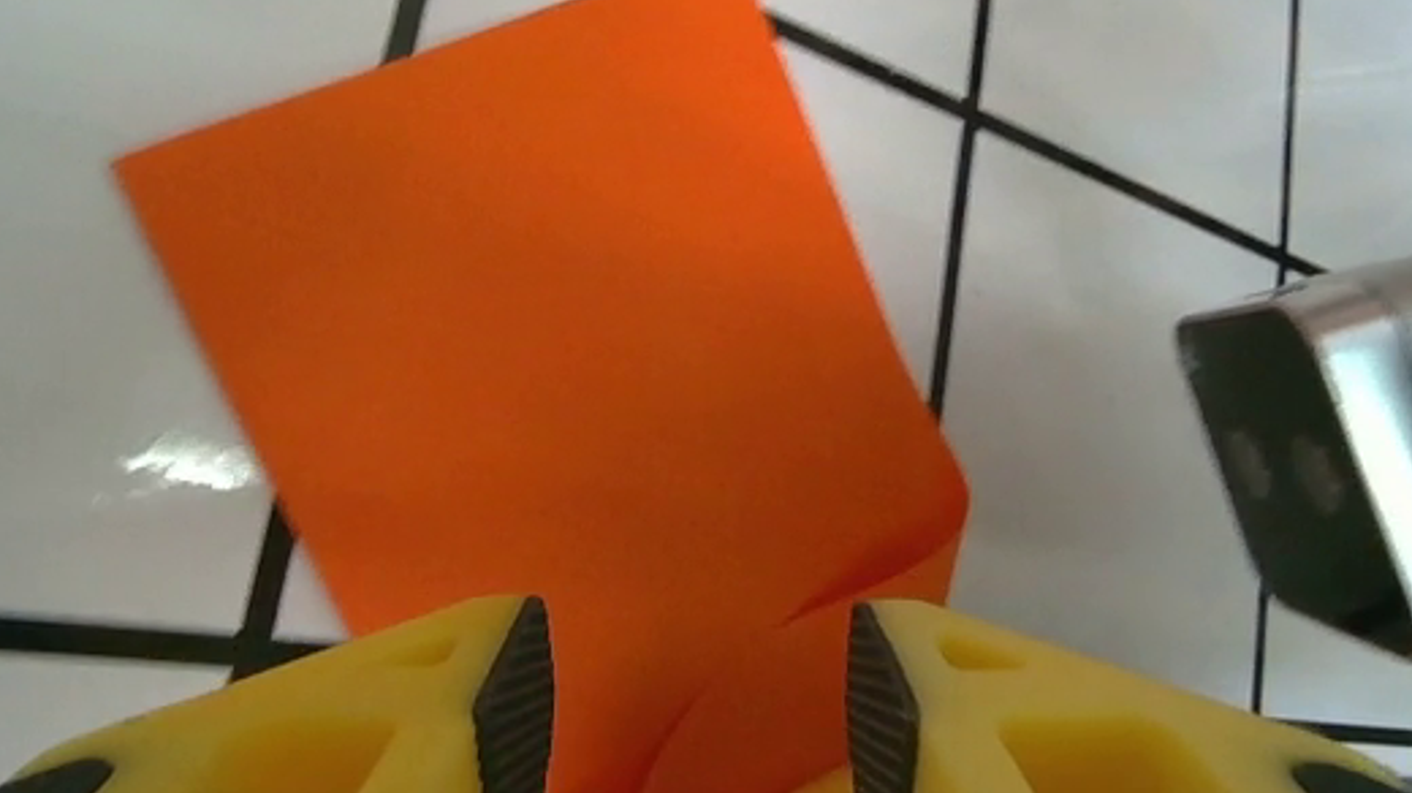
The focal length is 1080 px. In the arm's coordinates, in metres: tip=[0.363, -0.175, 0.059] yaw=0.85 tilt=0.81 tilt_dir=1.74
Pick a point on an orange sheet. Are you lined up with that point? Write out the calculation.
Orange sheet: pixel (522, 289)
Where the gripper would land, going straight down: (476, 572)
Offset right in the picture ≈ 0.006 m
Offset up in the picture ≈ 0.036 m
Picture right, in the arm's axes = (cos(yaw), sin(yaw)) = (cos(0.85), sin(0.85)) = (0.660, 0.751)
Picture up, in the arm's axes = (-sin(yaw), cos(yaw)) = (-0.751, 0.660)
Move = offset right × picture right + offset up × picture up = 0.006 × (0.660, 0.751) + 0.036 × (-0.751, 0.660) = (-0.023, 0.028) m
New position = tip + move = (0.363, -0.175) + (-0.023, 0.028) = (0.340, -0.147) m
Length of the move = √((-0.023)² + 0.028²) = 0.036 m
Lined up (within 0.02 m)? 0.036 ≥ 0.02, so no
